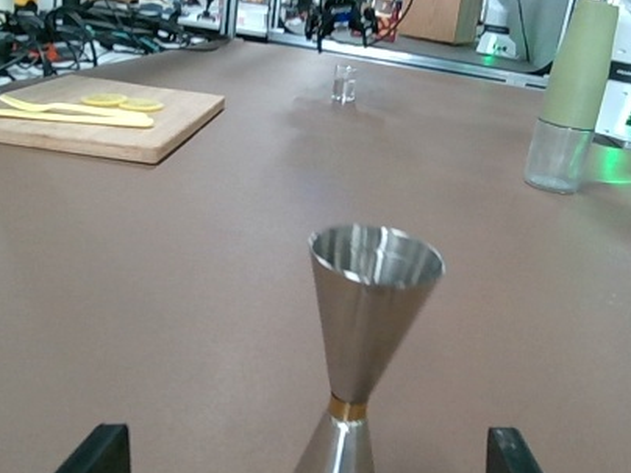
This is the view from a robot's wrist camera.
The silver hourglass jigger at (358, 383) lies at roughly 21.9 cm from the camera.
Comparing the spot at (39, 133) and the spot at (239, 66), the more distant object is the spot at (239, 66).
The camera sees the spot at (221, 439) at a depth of 28.1 cm.
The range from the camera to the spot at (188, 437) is 28.0 cm.
